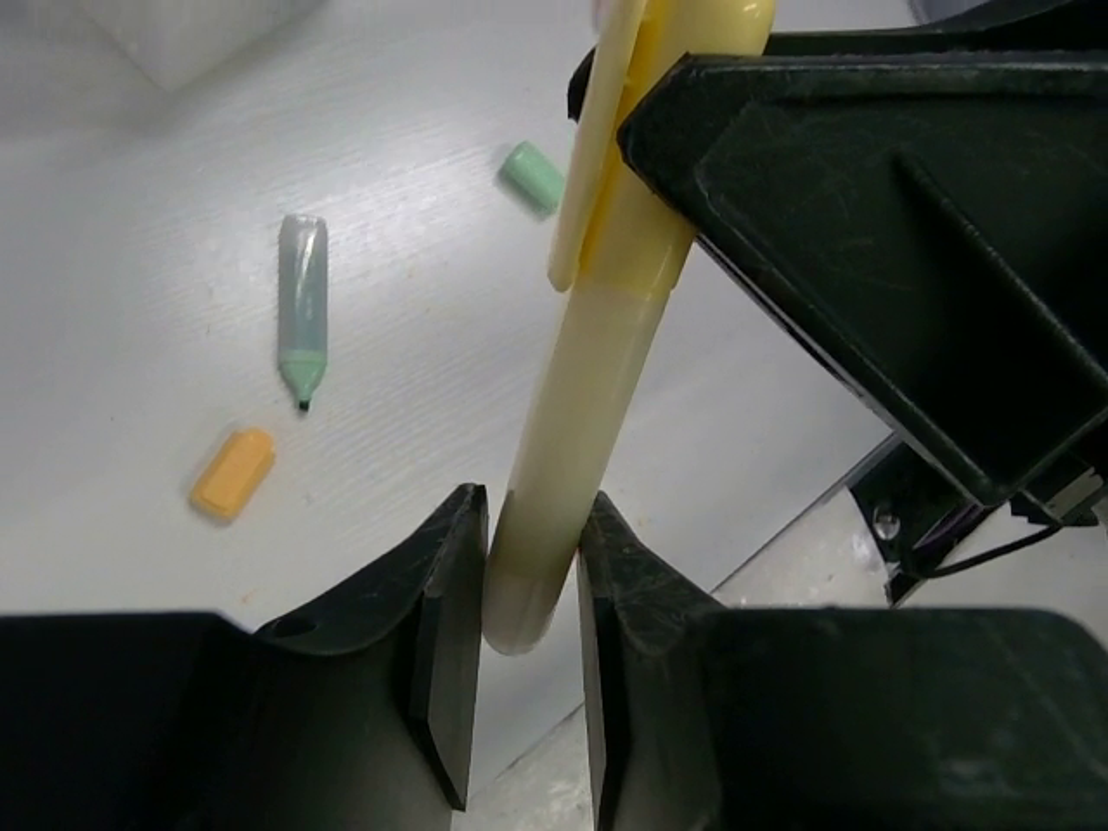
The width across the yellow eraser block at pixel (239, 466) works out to 2 cm.
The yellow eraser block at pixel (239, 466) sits 32 cm from the camera.
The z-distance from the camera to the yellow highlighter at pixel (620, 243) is 10 cm.
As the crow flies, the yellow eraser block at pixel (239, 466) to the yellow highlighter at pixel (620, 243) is 28 cm.
